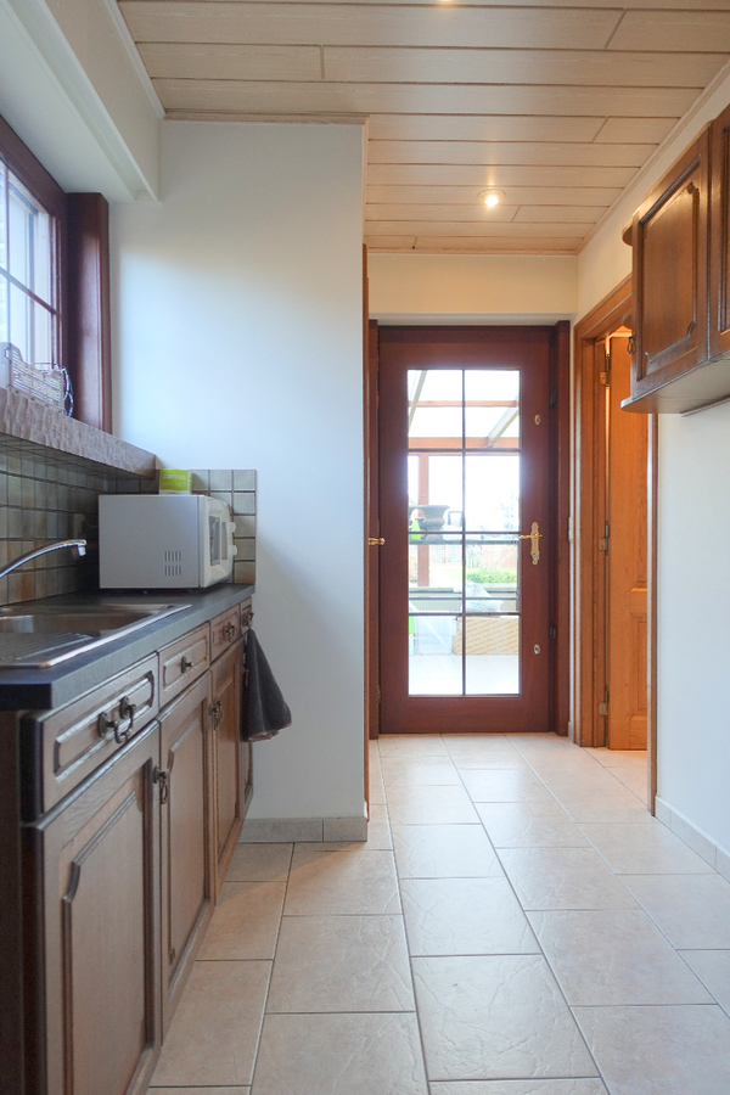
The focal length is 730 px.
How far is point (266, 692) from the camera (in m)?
2.250
